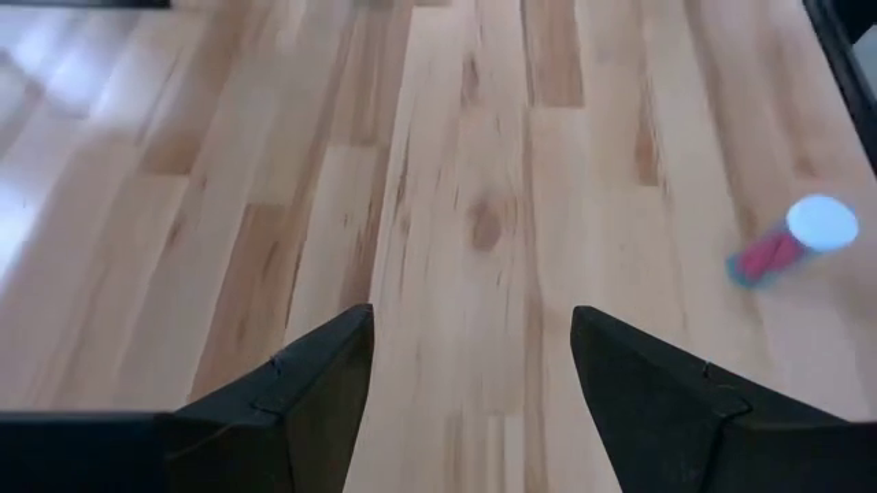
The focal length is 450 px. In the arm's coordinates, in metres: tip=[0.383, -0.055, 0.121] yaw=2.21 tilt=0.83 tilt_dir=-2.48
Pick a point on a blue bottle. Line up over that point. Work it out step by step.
Blue bottle: at (794, 240)
Going straight down, the gripper lands at: (468, 407)
Gap right in the picture ≈ 0.155 m
Gap up in the picture ≈ 0.066 m
Picture right, in the arm's axes = (cos(yaw), sin(yaw)) = (cos(2.21), sin(2.21)) = (-0.597, 0.803)
Picture up, in the arm's axes = (-sin(yaw), cos(yaw)) = (-0.803, -0.597)
Move = gap right × picture right + gap up × picture up = 0.155 × (-0.597, 0.803) + 0.066 × (-0.803, -0.597) = (-0.146, 0.085) m
Goal = tip + move = (0.383, -0.055) + (-0.146, 0.085) = (0.237, 0.030) m
Distance to move = √((-0.146)² + 0.085²) = 0.169 m
Lined up to begin with (within 0.02 m)? 0.169 ≥ 0.02, so no
